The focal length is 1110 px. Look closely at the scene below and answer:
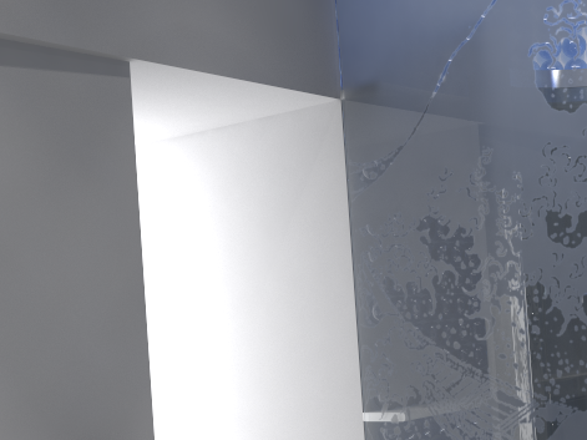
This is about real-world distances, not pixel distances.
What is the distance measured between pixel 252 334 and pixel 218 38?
1224 millimetres

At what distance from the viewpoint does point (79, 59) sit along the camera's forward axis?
10.0 ft

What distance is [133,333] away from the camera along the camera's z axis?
3.09 m

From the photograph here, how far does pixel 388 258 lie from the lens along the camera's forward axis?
147 inches

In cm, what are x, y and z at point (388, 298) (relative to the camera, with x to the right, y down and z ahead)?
(32, 27, 373)

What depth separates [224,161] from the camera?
428 cm

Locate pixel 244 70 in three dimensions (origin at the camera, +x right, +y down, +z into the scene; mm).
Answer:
(-151, -469, 3532)

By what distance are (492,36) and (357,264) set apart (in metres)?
0.90

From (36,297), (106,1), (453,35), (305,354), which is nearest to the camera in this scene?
(36,297)

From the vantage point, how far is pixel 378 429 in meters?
3.74

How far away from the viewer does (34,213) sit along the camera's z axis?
9.46 feet

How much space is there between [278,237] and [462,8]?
1087 mm

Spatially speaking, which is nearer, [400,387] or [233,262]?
[400,387]

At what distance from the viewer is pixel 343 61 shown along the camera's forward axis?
3.89 metres

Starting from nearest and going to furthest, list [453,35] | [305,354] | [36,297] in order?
[36,297], [453,35], [305,354]

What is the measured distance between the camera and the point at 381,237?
3.75 m

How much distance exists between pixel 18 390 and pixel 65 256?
15.0 inches

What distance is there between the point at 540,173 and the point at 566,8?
19.6 inches

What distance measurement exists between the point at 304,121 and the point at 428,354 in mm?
982

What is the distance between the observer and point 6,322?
2781 millimetres

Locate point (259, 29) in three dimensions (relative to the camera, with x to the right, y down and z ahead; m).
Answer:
(-0.11, -0.61, 3.61)

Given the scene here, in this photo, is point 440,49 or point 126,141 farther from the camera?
point 440,49

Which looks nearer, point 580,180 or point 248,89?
point 580,180
